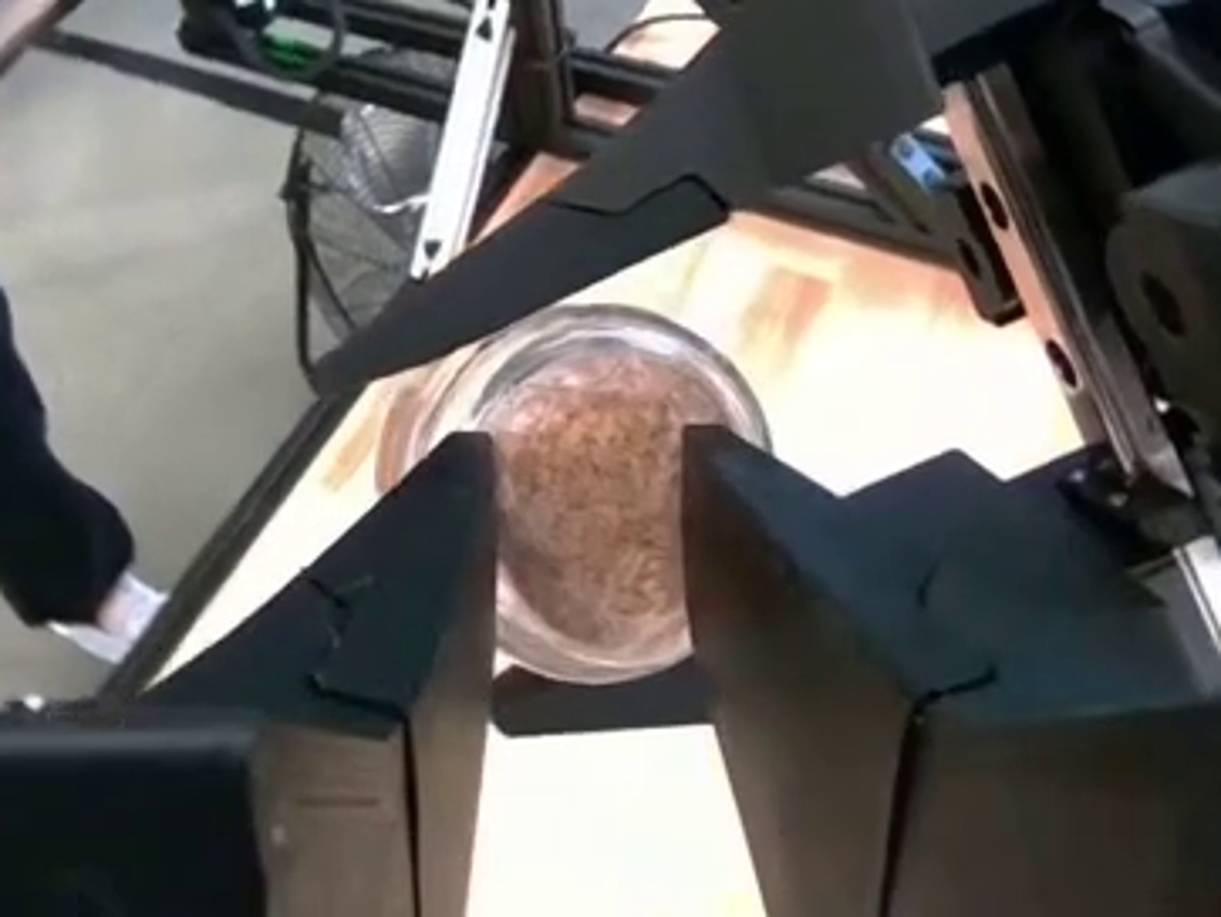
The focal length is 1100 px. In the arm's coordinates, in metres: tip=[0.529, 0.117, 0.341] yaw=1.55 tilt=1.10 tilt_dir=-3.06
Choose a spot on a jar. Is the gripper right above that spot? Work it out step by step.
Jar: pixel (588, 389)
Going straight down, the gripper lands at: (609, 489)
Error right in the picture ≈ -0.001 m
Error up in the picture ≈ 0.010 m
Picture right, in the arm's axes = (cos(yaw), sin(yaw)) = (cos(1.55), sin(1.55)) = (0.021, 1.000)
Picture up, in the arm's axes = (-sin(yaw), cos(yaw)) = (-1.000, 0.021)
Move = error right · picture right + error up · picture up = -0.001 · (0.021, 1.000) + 0.010 · (-1.000, 0.021) = (-0.010, -0.001) m
Goal = tip + move = (0.529, 0.117) + (-0.010, -0.001) = (0.519, 0.116) m
Length of the move = √((-0.010)² + (-0.001)²) = 0.010 m
Lined up (within 0.02 m)? 0.010 < 0.02, so yes
